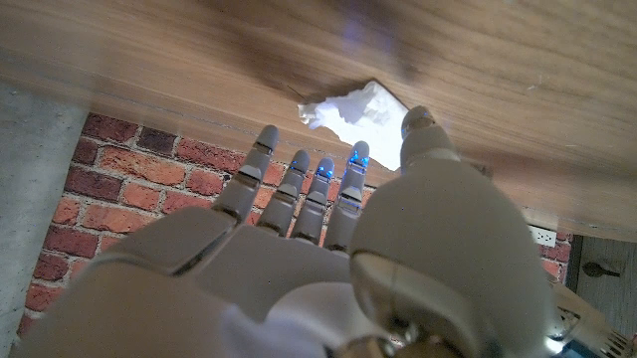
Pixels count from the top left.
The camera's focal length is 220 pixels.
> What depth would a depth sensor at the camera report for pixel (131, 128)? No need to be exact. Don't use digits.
fifty-seven centimetres
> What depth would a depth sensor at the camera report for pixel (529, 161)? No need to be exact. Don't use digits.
twenty-two centimetres
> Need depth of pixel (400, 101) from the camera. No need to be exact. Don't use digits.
sixteen centimetres
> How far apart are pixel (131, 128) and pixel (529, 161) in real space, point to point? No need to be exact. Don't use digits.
seventy-nine centimetres
